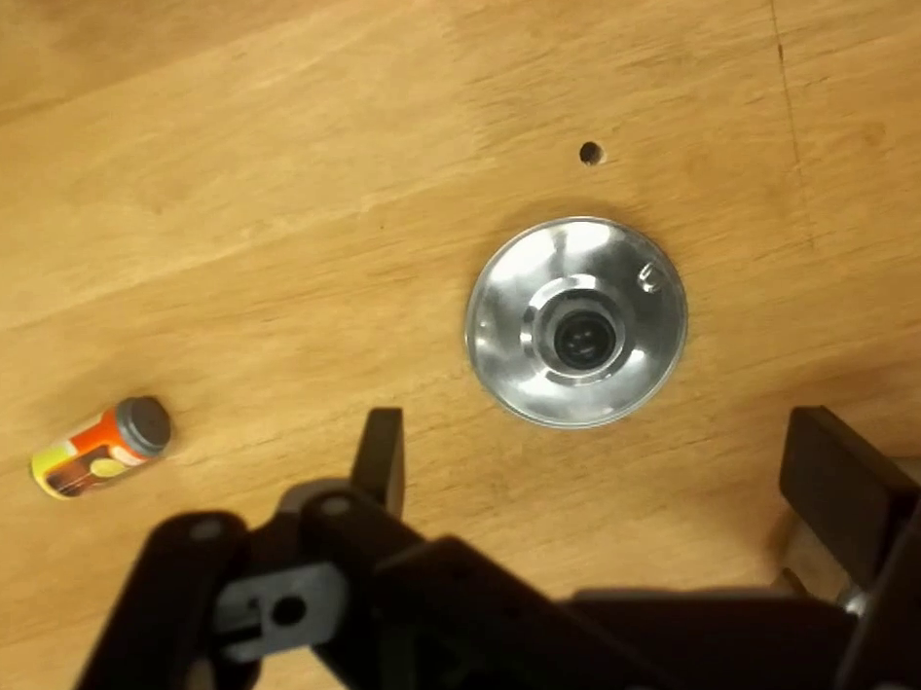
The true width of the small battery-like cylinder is 27 mm.
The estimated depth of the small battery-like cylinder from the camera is 308 mm.
